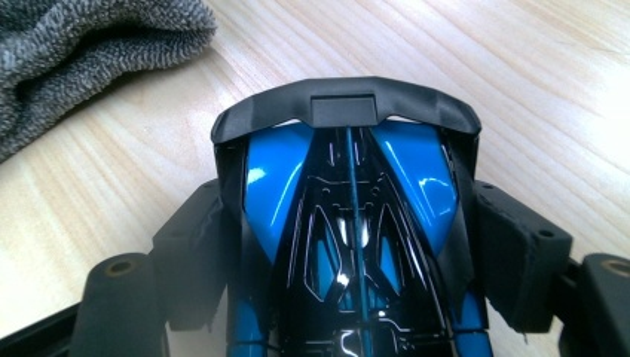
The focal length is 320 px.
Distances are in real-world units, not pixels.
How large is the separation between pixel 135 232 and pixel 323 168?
80 mm

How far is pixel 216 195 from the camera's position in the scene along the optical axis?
8.0cm

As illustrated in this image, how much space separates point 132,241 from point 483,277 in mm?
110

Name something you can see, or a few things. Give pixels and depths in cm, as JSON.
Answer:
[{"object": "car", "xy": [349, 216], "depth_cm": 7.1}]

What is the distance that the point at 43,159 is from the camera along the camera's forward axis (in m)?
0.126

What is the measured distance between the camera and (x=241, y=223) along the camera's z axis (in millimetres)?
71

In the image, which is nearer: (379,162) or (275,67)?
(379,162)

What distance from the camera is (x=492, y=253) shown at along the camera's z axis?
0.234 ft

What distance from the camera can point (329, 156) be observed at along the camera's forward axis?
74mm

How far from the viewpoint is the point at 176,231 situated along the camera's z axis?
0.209 ft

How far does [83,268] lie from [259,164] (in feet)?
0.271

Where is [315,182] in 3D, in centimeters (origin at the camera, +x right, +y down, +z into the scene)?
(0.0, 0.1, 7.3)

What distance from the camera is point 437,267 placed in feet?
0.220

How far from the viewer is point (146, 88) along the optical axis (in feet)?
0.455

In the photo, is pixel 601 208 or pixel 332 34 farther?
pixel 332 34

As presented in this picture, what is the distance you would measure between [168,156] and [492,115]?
0.130 meters

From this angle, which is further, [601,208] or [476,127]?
[601,208]

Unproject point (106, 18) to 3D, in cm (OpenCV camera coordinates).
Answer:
(-7.8, -5.9, 11.9)
